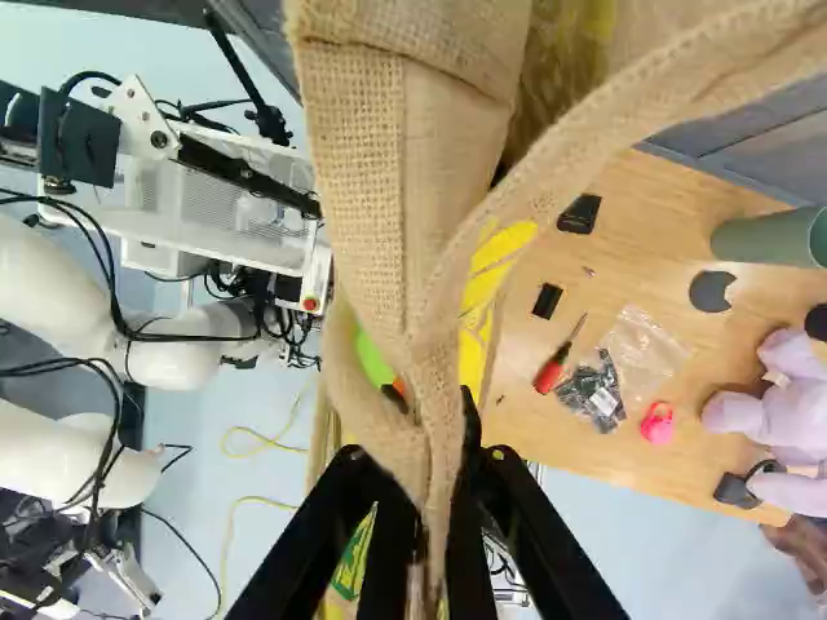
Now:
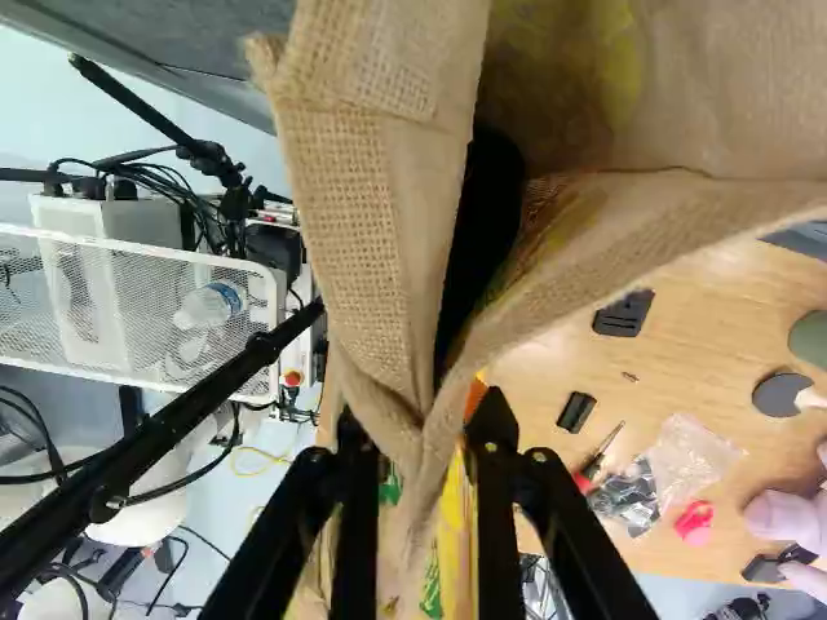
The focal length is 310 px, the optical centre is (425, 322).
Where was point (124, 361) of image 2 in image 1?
[174, 264]
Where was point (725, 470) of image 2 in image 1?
[676, 368]
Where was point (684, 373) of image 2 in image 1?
[630, 270]
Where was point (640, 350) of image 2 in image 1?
[594, 247]
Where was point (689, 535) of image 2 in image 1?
[653, 433]
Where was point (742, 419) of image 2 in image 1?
[683, 316]
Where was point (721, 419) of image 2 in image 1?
[666, 315]
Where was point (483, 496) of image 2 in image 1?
on the gripper
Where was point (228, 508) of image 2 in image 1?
[211, 494]
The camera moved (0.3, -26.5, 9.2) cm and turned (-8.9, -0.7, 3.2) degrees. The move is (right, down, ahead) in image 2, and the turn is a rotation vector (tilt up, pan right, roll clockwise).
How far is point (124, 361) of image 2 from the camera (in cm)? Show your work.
Same point in image 1: (174, 264)
Lens distortion: small
With the camera's turn undone = (174, 264) rotated by (8.9, 0.7, -3.2) degrees = (166, 228)
Parallax in y = 228 - 361 = -133 px
Pixels from centre = 228 - 322 = -94 px
Depth = (focal length · move down - pixels from centre · move ahead) / parallax = (310 · (-26.5) - (-94) · 9.2) / (-133) = (-8215 - (-864.8)) / (-133) = -7350.2 / (-133) = 55.3 cm
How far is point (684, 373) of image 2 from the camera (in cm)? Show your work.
Same point in image 1: (630, 270)
Lens distortion: small
With the camera's turn undone = (630, 270) rotated by (8.9, 0.7, -3.2) degrees = (640, 206)
Parallax in y = 206 - 373 = -167 px
Pixels from centre = 206 - 322 = -116 px
Depth = (focal length · move down - pixels from centre · move ahead) / parallax = (310 · (-26.5) - (-116) · 9.2) / (-167) = (-8215 - (-1067.2)) / (-167) = -7147.8 / (-167) = 42.8 cm
